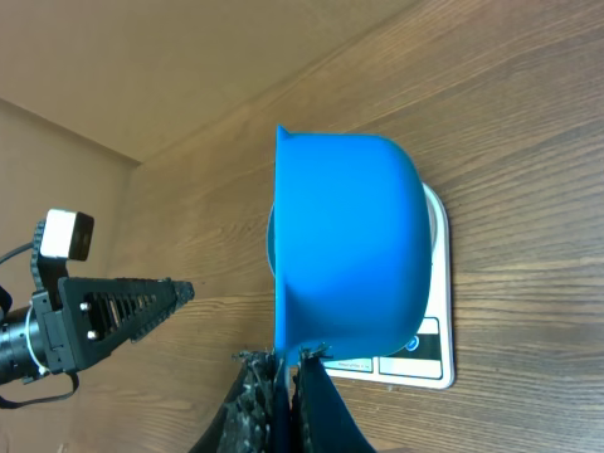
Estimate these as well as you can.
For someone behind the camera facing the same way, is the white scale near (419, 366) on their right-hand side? Yes.
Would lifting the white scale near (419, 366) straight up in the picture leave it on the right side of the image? Yes.
